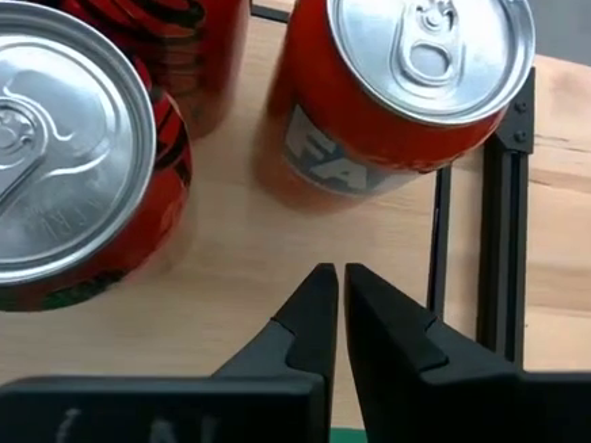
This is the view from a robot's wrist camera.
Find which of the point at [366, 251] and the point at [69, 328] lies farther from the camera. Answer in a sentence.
The point at [366, 251], it's more distant.
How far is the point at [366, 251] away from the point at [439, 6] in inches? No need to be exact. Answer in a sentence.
I get 5 inches.
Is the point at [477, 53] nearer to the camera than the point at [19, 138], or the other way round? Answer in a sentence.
The closer one is the point at [19, 138].
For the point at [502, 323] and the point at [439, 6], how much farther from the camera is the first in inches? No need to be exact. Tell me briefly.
About 6 inches.
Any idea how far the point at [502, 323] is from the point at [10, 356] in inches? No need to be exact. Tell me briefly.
Straight line: 10 inches.
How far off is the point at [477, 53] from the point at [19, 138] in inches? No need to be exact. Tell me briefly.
Approximately 4 inches.
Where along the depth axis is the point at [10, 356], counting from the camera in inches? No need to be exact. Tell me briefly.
Looks like 7 inches.
